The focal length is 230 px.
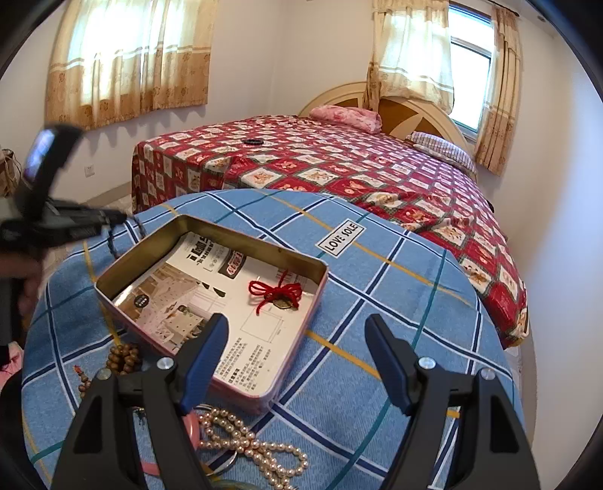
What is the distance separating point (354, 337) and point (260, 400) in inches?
4.73

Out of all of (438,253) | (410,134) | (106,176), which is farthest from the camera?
(410,134)

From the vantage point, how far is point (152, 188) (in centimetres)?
90.2

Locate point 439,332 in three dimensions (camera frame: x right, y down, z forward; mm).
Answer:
(165, 86, 215)

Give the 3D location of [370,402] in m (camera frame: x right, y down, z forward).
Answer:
(0.064, 0.122, 0.159)

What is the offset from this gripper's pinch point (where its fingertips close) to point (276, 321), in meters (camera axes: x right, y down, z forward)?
(-0.018, 0.026, 0.089)

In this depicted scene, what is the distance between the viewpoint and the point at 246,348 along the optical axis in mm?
192

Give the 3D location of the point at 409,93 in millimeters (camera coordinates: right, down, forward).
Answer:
(1047, -1483, 1505)

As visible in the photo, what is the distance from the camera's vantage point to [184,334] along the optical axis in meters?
0.192

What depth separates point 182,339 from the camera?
0.187 m

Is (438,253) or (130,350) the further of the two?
(438,253)

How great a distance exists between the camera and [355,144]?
41.67 inches

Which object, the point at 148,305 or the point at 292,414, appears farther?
the point at 148,305

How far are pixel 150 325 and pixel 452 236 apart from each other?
1.747 feet

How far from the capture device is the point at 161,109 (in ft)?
4.723

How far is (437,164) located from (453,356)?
4.771 feet

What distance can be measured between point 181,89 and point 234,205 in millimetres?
1926

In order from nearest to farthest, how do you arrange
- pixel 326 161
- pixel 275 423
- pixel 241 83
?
pixel 275 423
pixel 326 161
pixel 241 83

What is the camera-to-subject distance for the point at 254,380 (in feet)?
0.550

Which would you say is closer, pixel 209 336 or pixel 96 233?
pixel 209 336

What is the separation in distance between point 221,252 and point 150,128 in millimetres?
1978

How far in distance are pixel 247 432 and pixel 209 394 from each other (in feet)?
0.150

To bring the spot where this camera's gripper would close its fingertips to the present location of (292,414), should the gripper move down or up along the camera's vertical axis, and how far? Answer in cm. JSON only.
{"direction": "down", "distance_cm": 8.7}

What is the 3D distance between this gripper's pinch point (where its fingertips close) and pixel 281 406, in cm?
8.7

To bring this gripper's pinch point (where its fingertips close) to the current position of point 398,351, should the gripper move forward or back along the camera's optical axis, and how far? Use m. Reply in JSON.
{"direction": "back", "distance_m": 0.050}

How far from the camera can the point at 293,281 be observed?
0.835ft

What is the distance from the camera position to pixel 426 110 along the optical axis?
152.6cm
